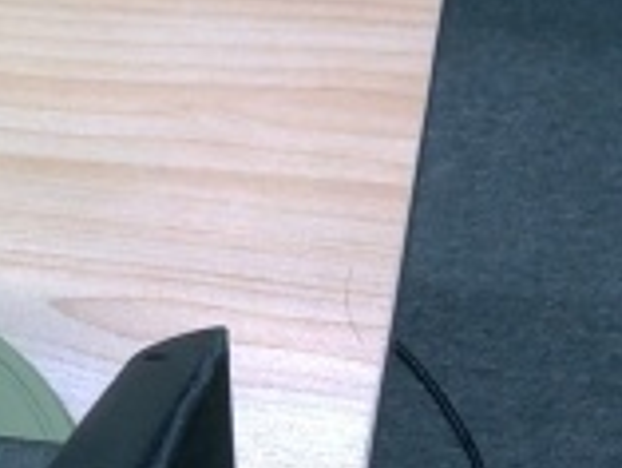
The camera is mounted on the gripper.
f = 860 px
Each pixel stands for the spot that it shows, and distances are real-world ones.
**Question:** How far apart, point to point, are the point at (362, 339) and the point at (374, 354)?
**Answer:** Just about 0.2 inches.

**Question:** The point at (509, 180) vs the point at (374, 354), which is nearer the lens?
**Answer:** The point at (374, 354), it seems.

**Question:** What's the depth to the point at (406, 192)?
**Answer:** Maybe 9.0 inches.

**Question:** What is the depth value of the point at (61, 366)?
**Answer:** Depth: 7.9 inches.

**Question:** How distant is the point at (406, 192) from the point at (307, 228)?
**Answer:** approx 1.1 inches

